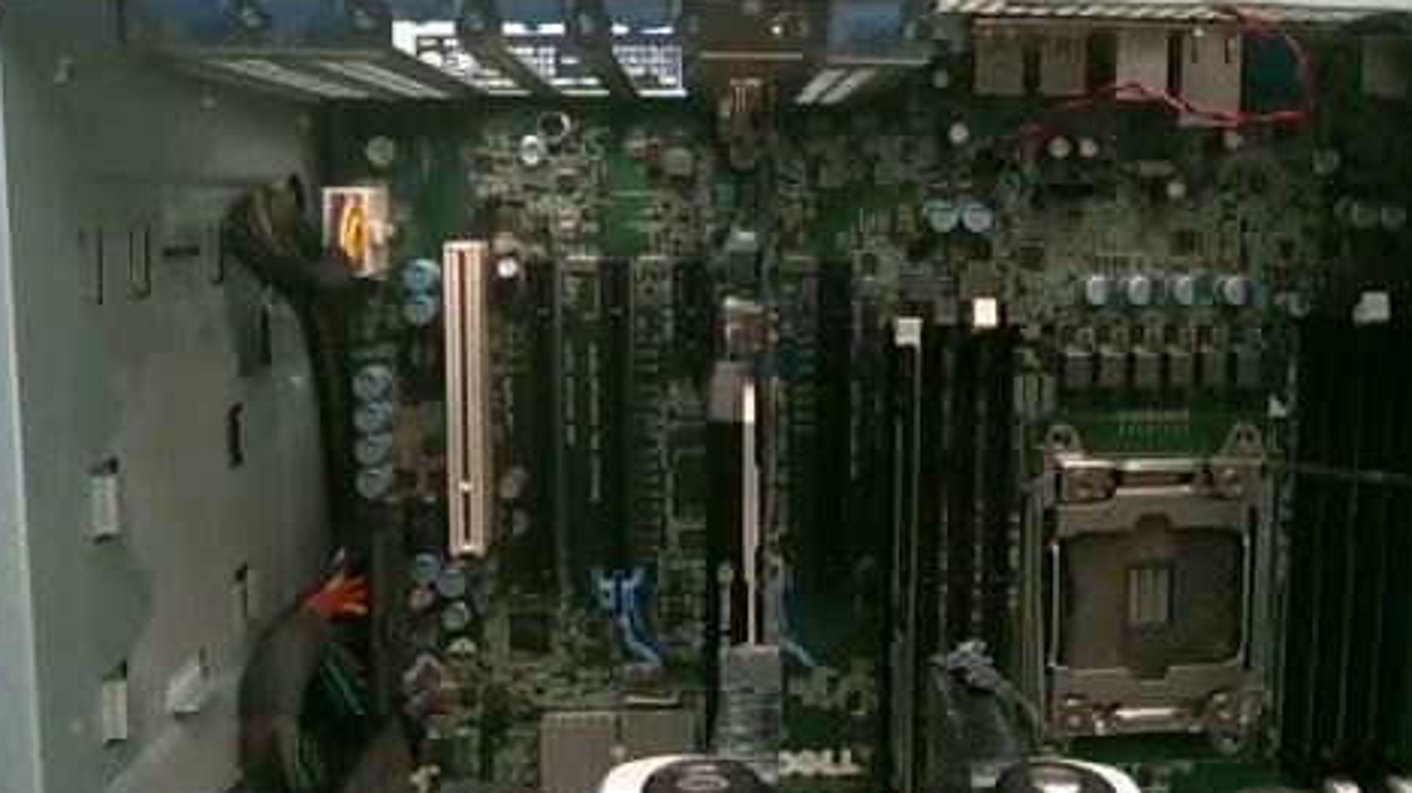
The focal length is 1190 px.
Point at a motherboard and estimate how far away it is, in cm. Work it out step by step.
Pixel: (819, 417)
Endpoints: (369, 571), (1300, 484)
Size in the image = √((1300 - 369)² + (571 - 484)²) = 935 px
Physical size ≈ 26.9 cm
Distance from the camera = focal length · physical size / size in the image = 1190 · 26.9 / 935 = 34.2 cm
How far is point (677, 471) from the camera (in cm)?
34.1
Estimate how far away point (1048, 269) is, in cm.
34.3
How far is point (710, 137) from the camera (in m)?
0.33
